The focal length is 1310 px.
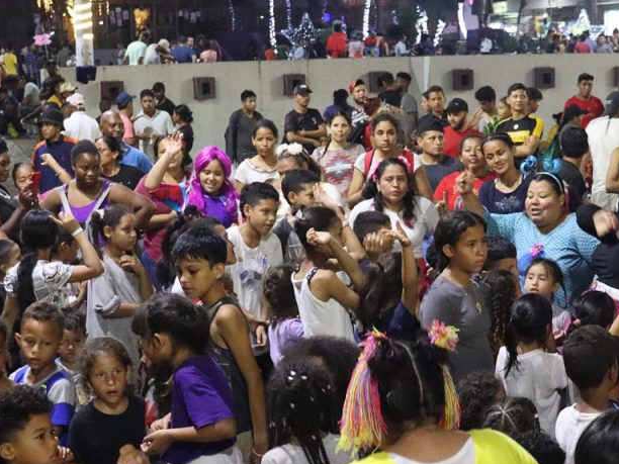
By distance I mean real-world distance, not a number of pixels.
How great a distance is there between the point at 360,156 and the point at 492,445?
670 centimetres

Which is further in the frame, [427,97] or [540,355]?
[427,97]

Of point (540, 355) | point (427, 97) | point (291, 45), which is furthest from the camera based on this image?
point (291, 45)

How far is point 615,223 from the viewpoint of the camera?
249 inches

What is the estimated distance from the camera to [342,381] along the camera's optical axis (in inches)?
179

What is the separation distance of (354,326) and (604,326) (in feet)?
4.15

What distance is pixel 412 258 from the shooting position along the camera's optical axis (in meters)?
6.30

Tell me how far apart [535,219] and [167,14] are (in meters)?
48.1

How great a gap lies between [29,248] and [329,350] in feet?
10.2

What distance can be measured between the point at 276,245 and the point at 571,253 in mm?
1592

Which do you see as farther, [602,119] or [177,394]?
[602,119]

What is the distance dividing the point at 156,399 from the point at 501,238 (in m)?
2.67

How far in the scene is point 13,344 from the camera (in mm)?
7526

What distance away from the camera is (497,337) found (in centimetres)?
586

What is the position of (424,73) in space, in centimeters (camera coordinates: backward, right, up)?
(-2142, 188, 259)

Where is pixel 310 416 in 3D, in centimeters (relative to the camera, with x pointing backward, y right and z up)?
(-424, 0, -60)

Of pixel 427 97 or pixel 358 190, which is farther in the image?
pixel 427 97

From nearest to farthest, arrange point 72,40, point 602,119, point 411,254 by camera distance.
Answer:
point 411,254 → point 602,119 → point 72,40

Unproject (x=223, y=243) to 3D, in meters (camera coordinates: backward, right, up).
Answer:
(-5.44, -0.35, -0.05)

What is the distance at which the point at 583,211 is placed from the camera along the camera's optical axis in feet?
21.5

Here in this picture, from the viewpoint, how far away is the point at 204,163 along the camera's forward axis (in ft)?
27.6

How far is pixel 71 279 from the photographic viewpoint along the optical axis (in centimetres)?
703

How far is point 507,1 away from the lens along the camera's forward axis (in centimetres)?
6290
